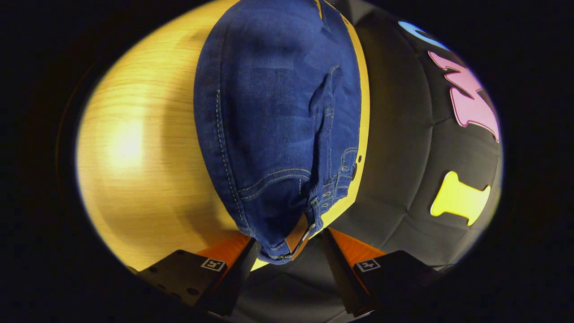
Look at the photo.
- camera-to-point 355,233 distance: 0.506 m
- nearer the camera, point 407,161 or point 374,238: Point 407,161
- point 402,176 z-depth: 0.363 m
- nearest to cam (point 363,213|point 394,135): Point 394,135
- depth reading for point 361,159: 0.437 m
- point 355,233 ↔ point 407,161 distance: 0.394 m
